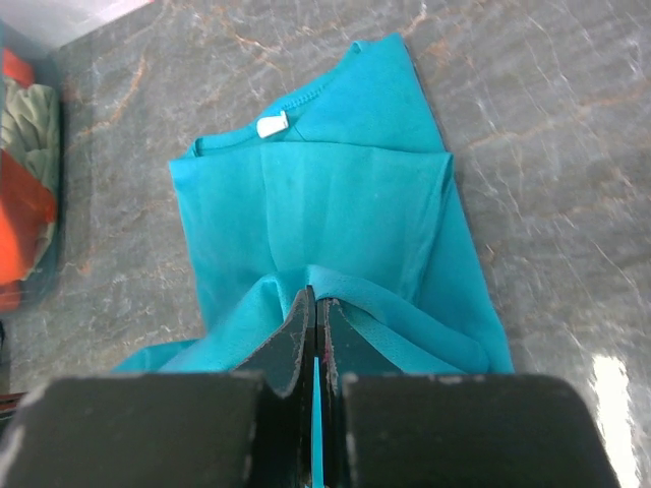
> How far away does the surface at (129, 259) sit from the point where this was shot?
Its depth is about 37.8 cm.
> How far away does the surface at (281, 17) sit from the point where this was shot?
Its depth is about 32.1 cm.
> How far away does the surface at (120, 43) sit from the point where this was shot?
Its depth is about 41.5 cm.
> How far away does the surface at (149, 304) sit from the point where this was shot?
Its depth is about 36.1 cm.
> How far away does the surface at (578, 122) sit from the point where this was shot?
Its depth is about 22.0 cm.
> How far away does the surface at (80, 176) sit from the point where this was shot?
Its depth is about 42.6 cm.
